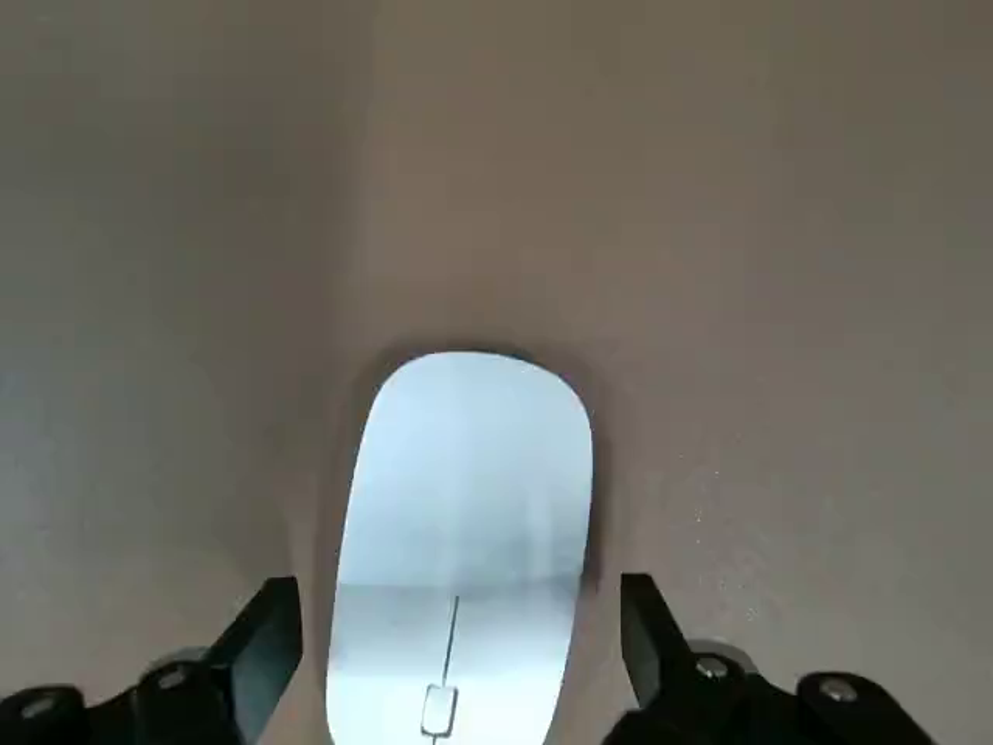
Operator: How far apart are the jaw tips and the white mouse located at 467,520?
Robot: 2.1 centimeters.
